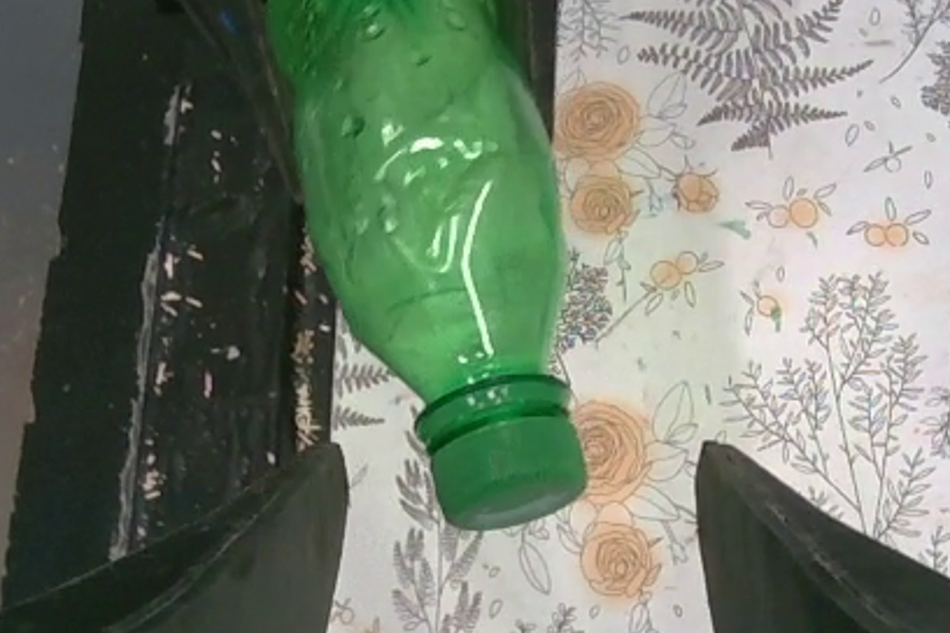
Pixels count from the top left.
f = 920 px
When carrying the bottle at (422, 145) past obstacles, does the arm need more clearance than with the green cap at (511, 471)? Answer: yes
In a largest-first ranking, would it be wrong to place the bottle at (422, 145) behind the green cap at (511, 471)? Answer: yes
